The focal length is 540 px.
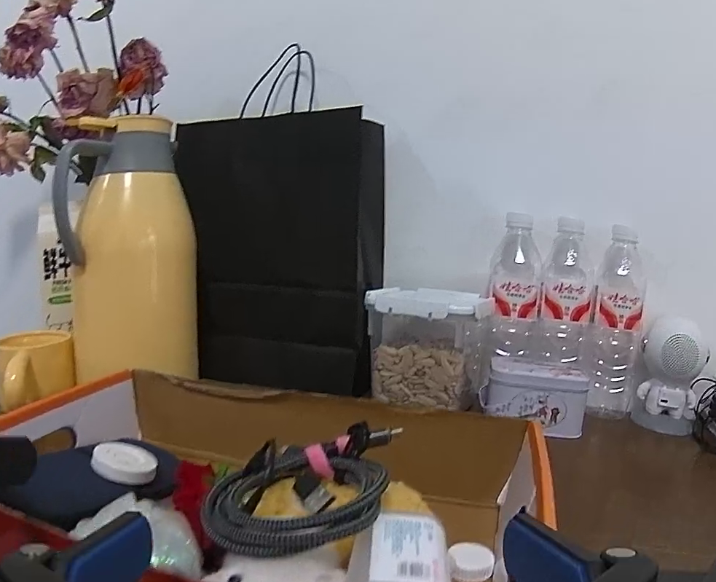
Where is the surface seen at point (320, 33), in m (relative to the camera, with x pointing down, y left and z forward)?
(-0.356, 0.046, 0.682)

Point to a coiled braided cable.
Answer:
[293, 505]

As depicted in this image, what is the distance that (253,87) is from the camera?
66.6cm

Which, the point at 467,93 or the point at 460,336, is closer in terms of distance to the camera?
the point at 460,336

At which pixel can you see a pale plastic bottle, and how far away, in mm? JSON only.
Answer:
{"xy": [400, 563], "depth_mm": 182}

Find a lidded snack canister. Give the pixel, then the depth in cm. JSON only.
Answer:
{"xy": [422, 348], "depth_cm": 54.7}

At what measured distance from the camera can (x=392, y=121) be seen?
66.9 cm

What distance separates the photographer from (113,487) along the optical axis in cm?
27.0

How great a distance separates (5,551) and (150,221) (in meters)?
0.379

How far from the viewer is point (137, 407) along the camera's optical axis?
1.410ft

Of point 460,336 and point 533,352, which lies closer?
point 460,336

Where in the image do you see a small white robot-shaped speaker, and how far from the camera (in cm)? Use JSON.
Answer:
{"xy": [670, 374], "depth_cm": 54.7}

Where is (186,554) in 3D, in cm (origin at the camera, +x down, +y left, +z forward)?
(10.9, 7.2, 19.9)

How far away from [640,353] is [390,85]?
0.448 m

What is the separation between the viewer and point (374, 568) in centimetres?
17.9

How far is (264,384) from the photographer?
0.617m

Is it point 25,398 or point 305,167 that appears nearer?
point 25,398

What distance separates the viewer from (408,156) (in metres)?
0.669

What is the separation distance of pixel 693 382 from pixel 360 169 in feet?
1.483

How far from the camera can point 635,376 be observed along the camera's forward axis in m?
0.586

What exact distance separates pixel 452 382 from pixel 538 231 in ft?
0.749
